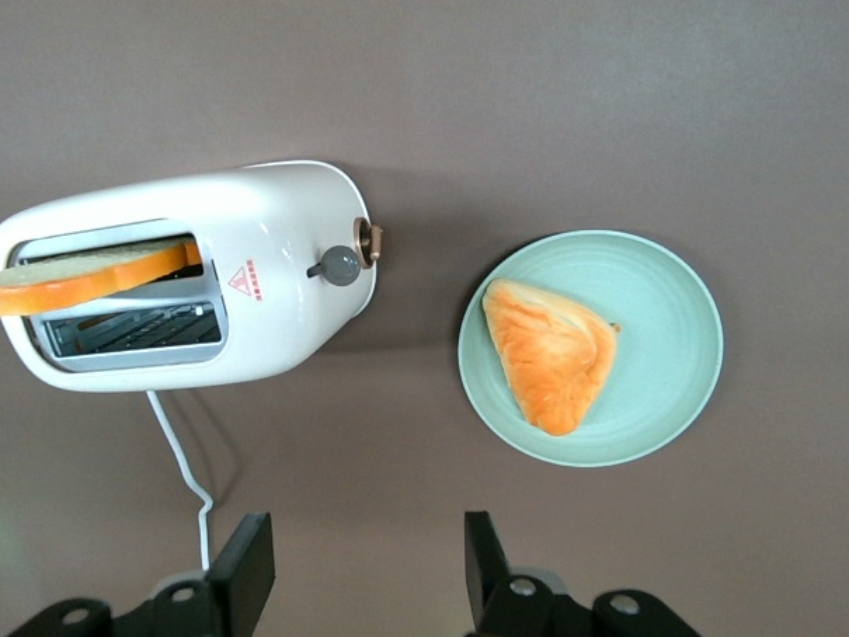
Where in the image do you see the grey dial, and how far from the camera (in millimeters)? x=337, y=264, 319 mm
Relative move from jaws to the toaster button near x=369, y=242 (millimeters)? 19 left, 92 up, 271 forward
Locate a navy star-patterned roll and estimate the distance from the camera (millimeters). Not in the image
